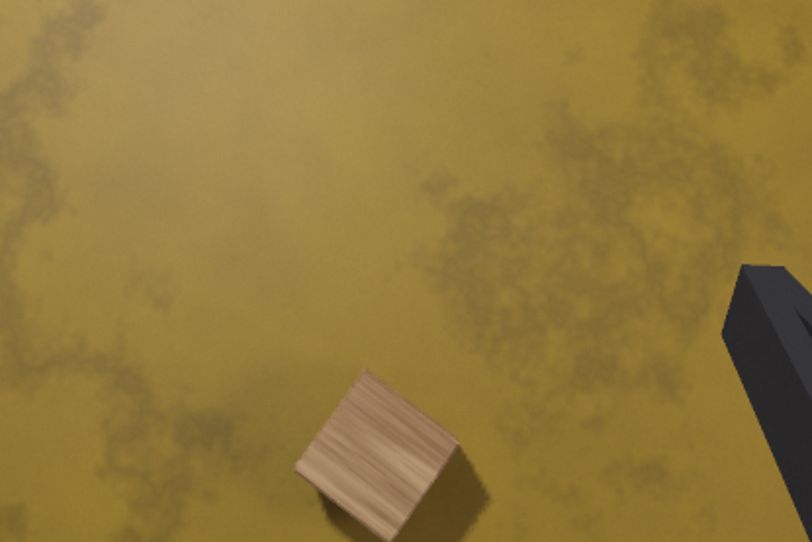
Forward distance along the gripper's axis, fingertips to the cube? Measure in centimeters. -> around 11.6 cm
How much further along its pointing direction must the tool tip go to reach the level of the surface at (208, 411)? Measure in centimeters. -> around 15.1 cm
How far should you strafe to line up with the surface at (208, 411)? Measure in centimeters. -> 5.2 cm to the left
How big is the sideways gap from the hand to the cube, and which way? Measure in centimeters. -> 0.8 cm to the right
